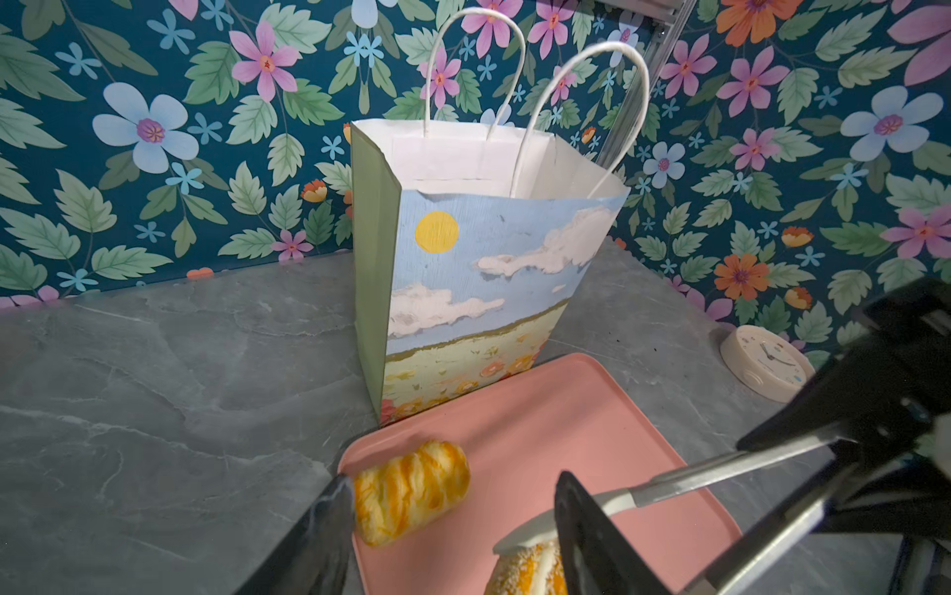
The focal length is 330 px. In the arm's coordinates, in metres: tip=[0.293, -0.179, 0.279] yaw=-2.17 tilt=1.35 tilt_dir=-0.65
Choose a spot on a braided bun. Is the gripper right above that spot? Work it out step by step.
Braided bun: at (411, 490)
Going straight down, the gripper lands: below the picture
Offset right in the picture: about 0.003 m
Offset up in the picture: about 0.087 m
Picture right, in the arm's axes = (cos(yaw), sin(yaw)) = (cos(-2.17), sin(-2.17)) = (-0.564, -0.826)
Picture up, in the arm's axes = (-sin(yaw), cos(yaw)) = (0.826, -0.564)
Move = offset right * picture right + offset up * picture up = 0.003 * (-0.564, -0.826) + 0.087 * (0.826, -0.564) = (0.070, -0.052) m
Target = tip + move = (0.293, -0.179) + (0.070, -0.052) = (0.363, -0.231) m
Length of the move = sqrt(0.070^2 + (-0.052)^2) = 0.087 m
Lined up (within 0.02 m)? 0.087 >= 0.02, so no
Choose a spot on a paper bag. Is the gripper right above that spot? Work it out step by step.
Paper bag: at (478, 288)
Going straight down, the gripper lands: below the picture
Offset right in the picture: about 0.035 m
Offset up in the picture: about 0.178 m
Picture right, in the arm's axes = (cos(yaw), sin(yaw)) = (cos(-2.17), sin(-2.17)) = (-0.564, -0.826)
Picture up, in the arm's axes = (-sin(yaw), cos(yaw)) = (0.826, -0.564)
Move = offset right * picture right + offset up * picture up = 0.035 * (-0.564, -0.826) + 0.178 * (0.826, -0.564) = (0.127, -0.129) m
Target = tip + move = (0.293, -0.179) + (0.127, -0.129) = (0.420, -0.308) m
Length of the move = sqrt(0.127^2 + (-0.129)^2) = 0.181 m
Lined up (within 0.02 m)? 0.181 >= 0.02, so no
